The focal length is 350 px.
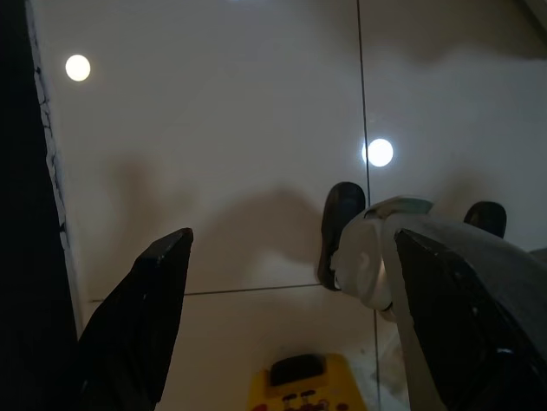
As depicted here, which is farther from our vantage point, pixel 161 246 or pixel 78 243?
pixel 78 243

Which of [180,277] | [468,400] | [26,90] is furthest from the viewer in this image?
[26,90]

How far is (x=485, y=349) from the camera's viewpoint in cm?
6.6

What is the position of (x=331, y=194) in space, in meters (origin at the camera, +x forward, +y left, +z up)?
(0.593, -0.100, 0.018)

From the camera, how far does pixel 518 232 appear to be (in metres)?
0.58

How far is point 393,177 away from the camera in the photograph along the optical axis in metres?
0.59

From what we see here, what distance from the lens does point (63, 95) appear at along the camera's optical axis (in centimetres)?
58.0

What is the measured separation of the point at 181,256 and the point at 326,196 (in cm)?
51.6

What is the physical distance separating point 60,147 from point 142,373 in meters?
0.63

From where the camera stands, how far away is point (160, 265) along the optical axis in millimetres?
84

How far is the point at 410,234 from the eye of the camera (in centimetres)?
10.6

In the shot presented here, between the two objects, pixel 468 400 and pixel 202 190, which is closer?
pixel 468 400

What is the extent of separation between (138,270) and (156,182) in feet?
1.80

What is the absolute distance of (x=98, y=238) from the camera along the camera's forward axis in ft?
2.01

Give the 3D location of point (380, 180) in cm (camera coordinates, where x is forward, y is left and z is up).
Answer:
(59.3, -18.5, 4.2)

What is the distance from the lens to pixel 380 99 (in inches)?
22.81

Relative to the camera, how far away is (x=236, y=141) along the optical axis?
597 mm

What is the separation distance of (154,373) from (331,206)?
20.67 inches

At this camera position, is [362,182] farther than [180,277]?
Yes

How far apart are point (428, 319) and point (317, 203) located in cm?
51.7

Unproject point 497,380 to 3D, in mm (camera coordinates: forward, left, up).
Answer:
(65, -43, -34)

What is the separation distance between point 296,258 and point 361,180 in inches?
6.99

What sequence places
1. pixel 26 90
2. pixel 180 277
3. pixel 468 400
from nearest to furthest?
1. pixel 468 400
2. pixel 180 277
3. pixel 26 90
